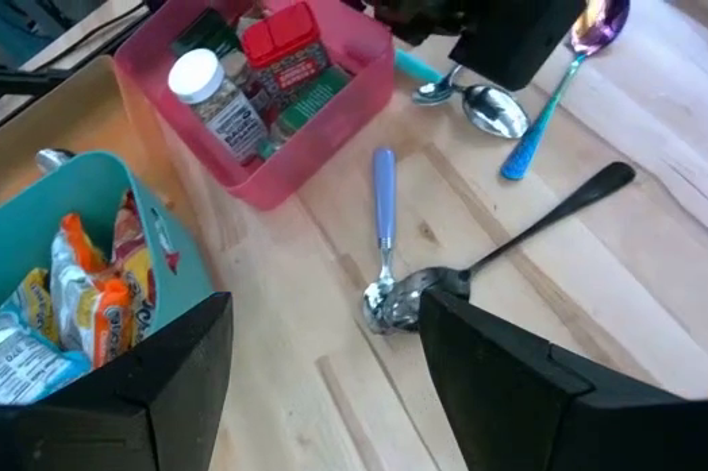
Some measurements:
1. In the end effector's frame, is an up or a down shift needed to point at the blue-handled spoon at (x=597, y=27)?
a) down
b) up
b) up
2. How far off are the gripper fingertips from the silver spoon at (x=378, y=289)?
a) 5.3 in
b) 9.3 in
b) 9.3 in
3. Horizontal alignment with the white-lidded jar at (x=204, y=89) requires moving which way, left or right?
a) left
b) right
a) left
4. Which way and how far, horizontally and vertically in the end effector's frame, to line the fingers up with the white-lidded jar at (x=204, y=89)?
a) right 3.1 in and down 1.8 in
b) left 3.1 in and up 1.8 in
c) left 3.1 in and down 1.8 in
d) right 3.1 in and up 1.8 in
b) left 3.1 in and up 1.8 in
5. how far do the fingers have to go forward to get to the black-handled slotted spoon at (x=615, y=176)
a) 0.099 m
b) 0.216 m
b) 0.216 m
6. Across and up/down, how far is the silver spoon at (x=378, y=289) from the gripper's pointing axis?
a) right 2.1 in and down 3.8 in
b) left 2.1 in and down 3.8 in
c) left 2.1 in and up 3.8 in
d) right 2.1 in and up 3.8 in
a) right 2.1 in and down 3.8 in
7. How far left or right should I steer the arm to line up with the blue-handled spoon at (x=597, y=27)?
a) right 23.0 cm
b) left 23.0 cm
a) right 23.0 cm
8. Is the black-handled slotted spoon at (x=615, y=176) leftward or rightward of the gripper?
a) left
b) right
b) right
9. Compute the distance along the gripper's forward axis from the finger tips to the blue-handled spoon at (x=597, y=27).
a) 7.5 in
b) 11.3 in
b) 11.3 in
